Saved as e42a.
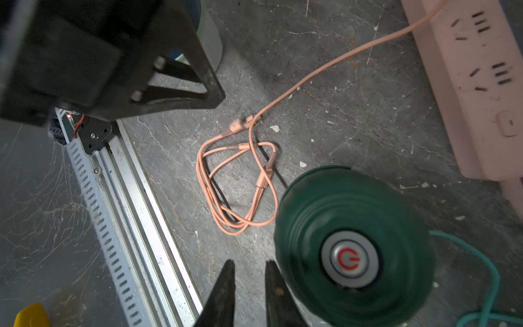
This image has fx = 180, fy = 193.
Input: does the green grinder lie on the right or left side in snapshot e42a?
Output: Right.
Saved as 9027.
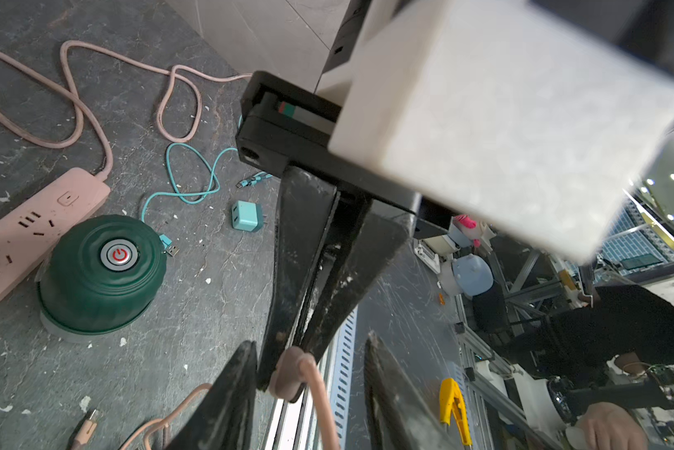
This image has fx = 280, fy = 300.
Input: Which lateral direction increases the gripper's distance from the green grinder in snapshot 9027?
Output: Right.
